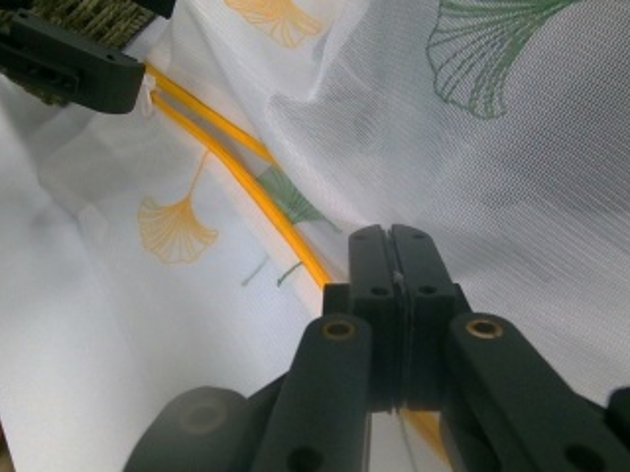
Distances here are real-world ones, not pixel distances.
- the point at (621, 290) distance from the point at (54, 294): 0.251 meters
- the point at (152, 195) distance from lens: 0.227 meters
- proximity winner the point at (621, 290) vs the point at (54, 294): The point at (621, 290)
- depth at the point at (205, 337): 0.179 meters
